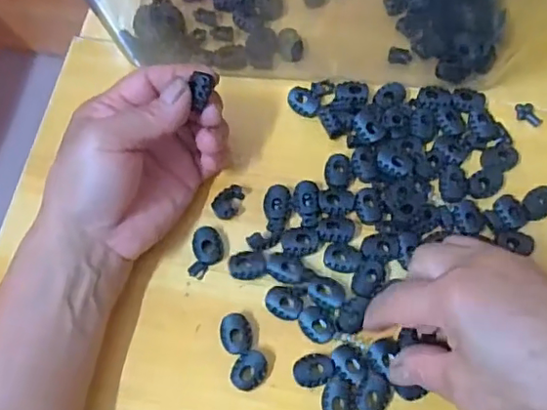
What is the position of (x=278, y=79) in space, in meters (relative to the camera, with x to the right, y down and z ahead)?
(0.004, -0.084, 0.383)

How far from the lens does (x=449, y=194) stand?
347mm

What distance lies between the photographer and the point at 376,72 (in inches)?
15.02

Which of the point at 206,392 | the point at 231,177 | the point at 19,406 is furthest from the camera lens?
the point at 231,177

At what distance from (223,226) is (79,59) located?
164 millimetres

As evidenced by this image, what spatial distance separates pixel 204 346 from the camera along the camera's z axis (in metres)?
0.322

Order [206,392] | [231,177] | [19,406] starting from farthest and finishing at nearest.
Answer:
[231,177], [206,392], [19,406]

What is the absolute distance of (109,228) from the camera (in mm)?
301

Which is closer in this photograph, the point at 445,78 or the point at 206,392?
the point at 206,392

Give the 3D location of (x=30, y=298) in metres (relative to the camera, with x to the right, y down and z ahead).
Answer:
(-0.119, 0.046, 0.285)

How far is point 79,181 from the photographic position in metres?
0.287

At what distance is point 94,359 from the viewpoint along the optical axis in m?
0.305

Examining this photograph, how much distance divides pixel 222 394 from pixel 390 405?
0.092 m

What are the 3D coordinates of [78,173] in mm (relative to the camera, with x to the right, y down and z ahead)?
(-97, -16, 289)

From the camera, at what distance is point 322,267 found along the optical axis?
332 mm

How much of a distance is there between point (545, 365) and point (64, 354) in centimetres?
22.0

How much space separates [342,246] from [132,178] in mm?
126

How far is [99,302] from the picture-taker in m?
0.304

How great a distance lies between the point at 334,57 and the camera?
0.388 metres

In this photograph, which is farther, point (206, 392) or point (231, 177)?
point (231, 177)

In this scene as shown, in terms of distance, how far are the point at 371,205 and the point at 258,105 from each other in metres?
0.101

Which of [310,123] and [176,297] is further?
[310,123]

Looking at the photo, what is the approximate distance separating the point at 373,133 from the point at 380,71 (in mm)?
55
